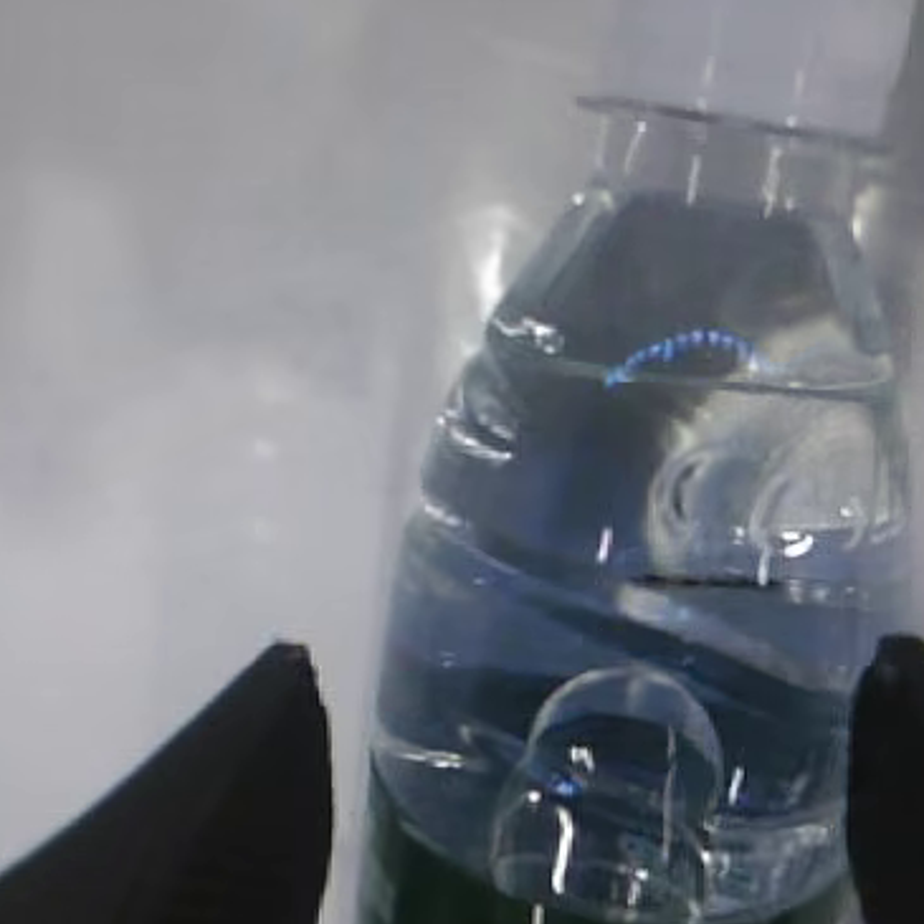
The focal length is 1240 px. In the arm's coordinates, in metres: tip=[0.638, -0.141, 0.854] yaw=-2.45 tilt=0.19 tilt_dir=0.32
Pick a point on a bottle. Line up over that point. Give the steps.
Bottle: at (651, 540)
Where the gripper would land: (579, 673)
Error right in the picture ≈ 0.007 m
Error up in the picture ≈ 0.011 m
Picture right, in the arm's axes = (cos(yaw), sin(yaw)) = (cos(-2.45), sin(-2.45)) = (-0.770, -0.638)
Picture up, in the arm's axes = (-sin(yaw), cos(yaw)) = (0.638, -0.770)
Move = error right × picture right + error up × picture up = 0.007 × (-0.770, -0.638) + 0.011 × (0.638, -0.770) = (0.002, -0.013) m
Goal = tip + move = (0.638, -0.141) + (0.002, -0.013) = (0.640, -0.154) m
Distance to move = √(0.002² + (-0.013)²) = 0.013 m
Lined up already (within 0.02 m)? 0.013 < 0.02, so yes
